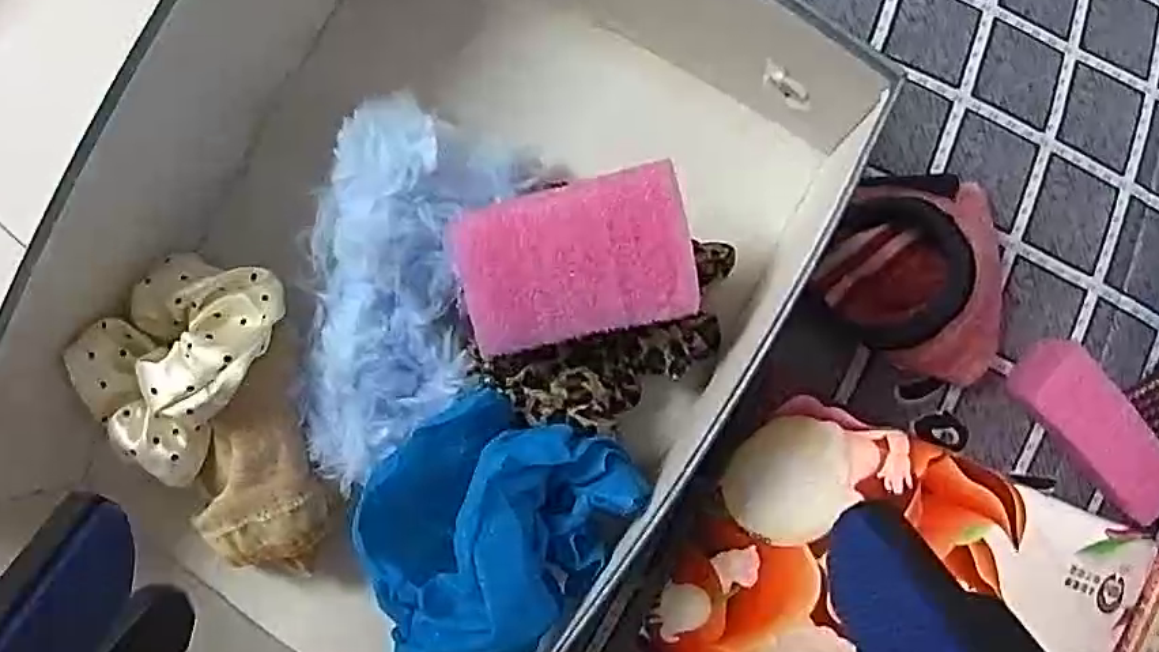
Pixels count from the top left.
i want the blue cloth at column 478, row 523 where the pink sponge block at column 599, row 253 is. how far left/right, up/down and forward/back in camera terms? In metres, please.
Right 0.035 m / up 0.069 m / forward 0.031 m.
Estimate the width of the pink sponge block at column 599, row 253: is it below 0.03 m? Answer yes or no.
No.
